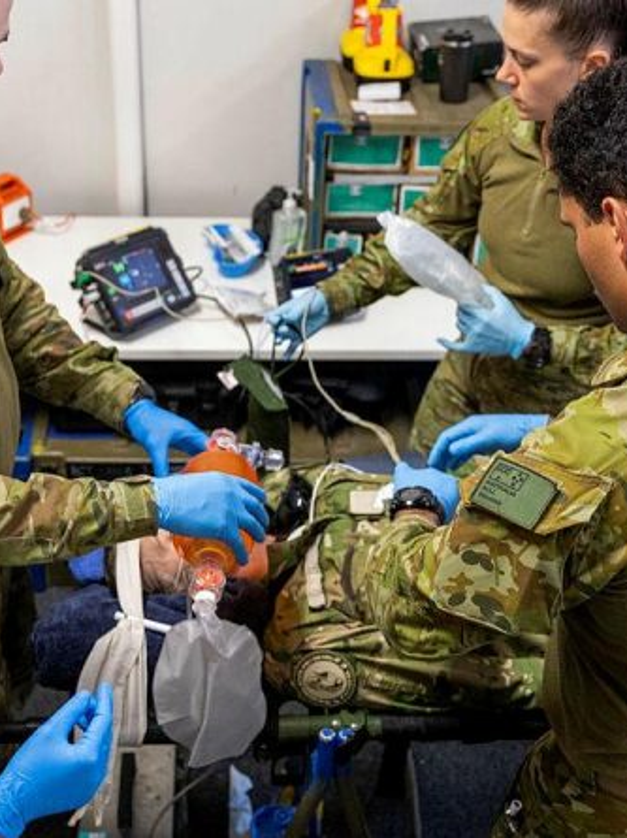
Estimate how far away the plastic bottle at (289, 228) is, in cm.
297.5
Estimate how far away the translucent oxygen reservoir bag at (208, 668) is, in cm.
163.7
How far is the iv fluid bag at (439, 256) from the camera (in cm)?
204.9
